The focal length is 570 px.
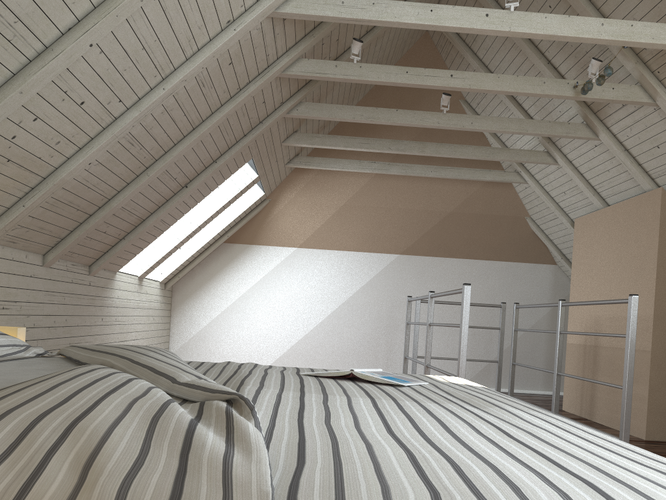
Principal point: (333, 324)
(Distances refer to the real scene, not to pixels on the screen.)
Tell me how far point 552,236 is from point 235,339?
10.3ft

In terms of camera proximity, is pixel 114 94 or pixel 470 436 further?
pixel 114 94

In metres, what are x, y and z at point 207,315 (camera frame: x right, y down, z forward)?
(-1.22, -0.09, 5.57)

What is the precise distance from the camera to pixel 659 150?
3.36 meters

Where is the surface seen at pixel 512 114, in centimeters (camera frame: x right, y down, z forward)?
(136, -159, 433)

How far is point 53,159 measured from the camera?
2.20 m

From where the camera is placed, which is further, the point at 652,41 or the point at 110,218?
the point at 110,218

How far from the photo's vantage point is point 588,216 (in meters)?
4.37

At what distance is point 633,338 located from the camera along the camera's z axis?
2706 millimetres

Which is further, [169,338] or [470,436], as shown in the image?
[169,338]

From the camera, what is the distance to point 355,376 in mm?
1438

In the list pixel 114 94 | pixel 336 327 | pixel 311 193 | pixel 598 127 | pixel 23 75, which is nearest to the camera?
pixel 23 75

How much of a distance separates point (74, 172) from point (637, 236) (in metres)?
3.32

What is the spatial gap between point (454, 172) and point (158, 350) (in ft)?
12.7

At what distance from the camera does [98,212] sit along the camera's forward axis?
9.41 feet

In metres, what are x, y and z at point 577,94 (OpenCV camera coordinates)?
(1.30, -1.22, 3.03)

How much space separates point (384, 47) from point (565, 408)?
3.06 m

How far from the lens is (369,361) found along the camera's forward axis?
564 cm

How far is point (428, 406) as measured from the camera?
3.60 feet

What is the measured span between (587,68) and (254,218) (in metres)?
3.08

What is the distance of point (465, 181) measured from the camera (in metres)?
5.19

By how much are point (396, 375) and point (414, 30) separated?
11.6 feet

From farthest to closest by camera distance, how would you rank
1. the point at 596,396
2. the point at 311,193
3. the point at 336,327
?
the point at 336,327 → the point at 311,193 → the point at 596,396
